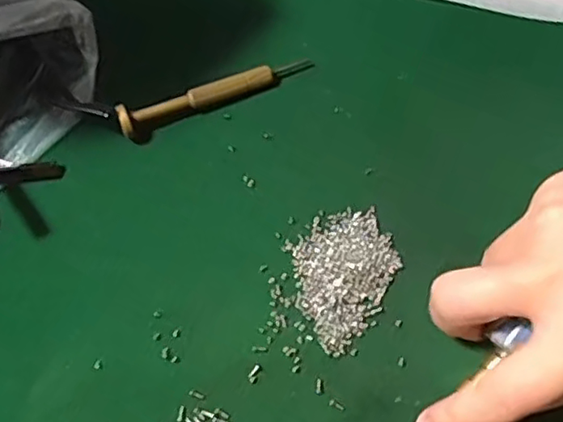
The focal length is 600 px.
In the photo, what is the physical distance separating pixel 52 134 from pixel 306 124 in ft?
0.391

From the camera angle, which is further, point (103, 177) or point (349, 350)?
point (103, 177)

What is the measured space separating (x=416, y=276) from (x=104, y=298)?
0.131 meters

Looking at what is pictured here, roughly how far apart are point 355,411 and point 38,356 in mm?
130

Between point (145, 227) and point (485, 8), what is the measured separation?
0.657 feet

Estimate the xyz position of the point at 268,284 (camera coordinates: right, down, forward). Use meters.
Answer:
(-0.005, 0.031, 0.254)

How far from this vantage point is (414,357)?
0.787 feet

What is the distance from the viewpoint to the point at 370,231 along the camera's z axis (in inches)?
10.22

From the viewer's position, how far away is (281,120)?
0.284 meters

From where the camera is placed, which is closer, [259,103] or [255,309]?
[255,309]

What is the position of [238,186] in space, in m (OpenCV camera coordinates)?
(-0.019, -0.011, 0.270)

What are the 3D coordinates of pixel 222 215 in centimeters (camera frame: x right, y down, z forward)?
(-2.6, 0.2, 26.5)

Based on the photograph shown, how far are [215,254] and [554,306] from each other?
13.4 centimetres

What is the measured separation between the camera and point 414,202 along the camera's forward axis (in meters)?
0.267

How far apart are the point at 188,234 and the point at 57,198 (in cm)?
6.3

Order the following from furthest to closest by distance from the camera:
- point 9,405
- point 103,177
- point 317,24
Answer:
point 317,24 → point 103,177 → point 9,405

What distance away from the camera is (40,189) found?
272 mm

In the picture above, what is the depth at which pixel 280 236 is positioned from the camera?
26.1 cm

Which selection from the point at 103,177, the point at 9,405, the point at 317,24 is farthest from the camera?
the point at 317,24

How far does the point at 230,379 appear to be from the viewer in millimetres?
239

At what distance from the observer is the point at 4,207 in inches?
10.58

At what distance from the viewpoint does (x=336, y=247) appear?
25.7 centimetres

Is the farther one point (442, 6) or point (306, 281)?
point (442, 6)
